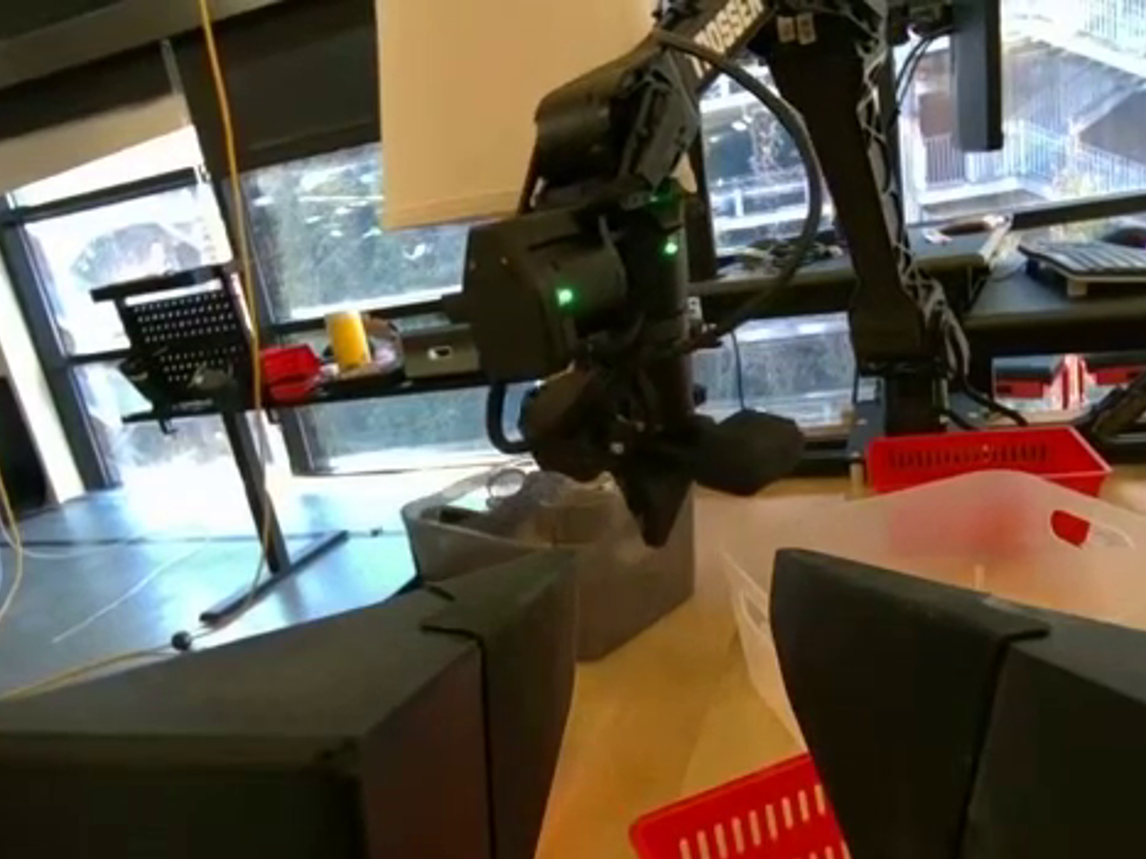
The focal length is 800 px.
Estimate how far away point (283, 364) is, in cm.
258.9
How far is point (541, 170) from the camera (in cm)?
44.1
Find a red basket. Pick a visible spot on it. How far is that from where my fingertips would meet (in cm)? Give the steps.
Where the fingertips would meet: at (678, 588), depth: about 11.0 cm
Red basket: at (1049, 452), depth: about 61.4 cm
Ahead = object depth - fingertip depth = 61.4 - 11.0 = 50.4 cm
Right of the fingertips: about 33.5 cm
Down from the fingertips: about -1.7 cm
Distance = sqrt(ahead^2 + right^2 + down^2) = sqrt(50.4^2 + 33.5^2 + (-1.7)^2) = 60.5 cm
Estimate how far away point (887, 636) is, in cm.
7.6
